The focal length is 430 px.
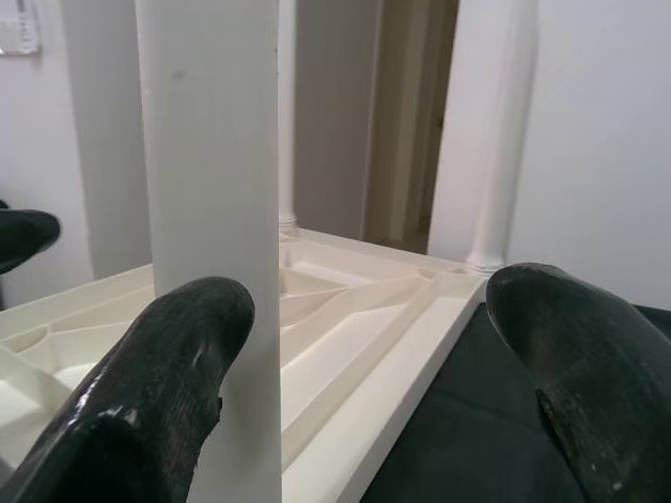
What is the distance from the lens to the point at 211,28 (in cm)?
9.1

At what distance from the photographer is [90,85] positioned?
0.90 meters

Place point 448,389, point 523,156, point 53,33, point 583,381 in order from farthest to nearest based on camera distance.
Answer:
1. point 53,33
2. point 523,156
3. point 448,389
4. point 583,381

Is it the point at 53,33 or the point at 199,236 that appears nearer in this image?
the point at 199,236

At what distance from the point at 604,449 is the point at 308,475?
0.633 ft

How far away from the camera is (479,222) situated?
21.84 inches

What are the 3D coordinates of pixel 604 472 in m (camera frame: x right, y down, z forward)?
(0.039, 0.032, 0.064)

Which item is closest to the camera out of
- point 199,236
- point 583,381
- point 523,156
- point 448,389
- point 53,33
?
point 583,381

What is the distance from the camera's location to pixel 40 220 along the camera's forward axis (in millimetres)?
189

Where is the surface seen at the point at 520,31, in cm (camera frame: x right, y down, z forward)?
(21.0, -24.9, 48.5)

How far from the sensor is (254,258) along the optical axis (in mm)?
107

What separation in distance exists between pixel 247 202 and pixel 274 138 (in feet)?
0.06

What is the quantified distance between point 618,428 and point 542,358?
0.058 ft

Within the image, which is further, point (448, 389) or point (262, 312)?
point (448, 389)

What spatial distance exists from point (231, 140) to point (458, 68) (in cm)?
49.8

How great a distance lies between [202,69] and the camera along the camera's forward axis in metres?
0.09

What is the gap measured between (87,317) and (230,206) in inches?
14.51

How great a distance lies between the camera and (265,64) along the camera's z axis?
0.324 feet

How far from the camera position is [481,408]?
282 mm

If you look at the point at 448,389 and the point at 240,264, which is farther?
the point at 448,389

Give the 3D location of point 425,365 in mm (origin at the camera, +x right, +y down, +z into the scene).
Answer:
(67, 85, 326)

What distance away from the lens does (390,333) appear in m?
0.37

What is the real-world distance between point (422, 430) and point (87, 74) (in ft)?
3.20
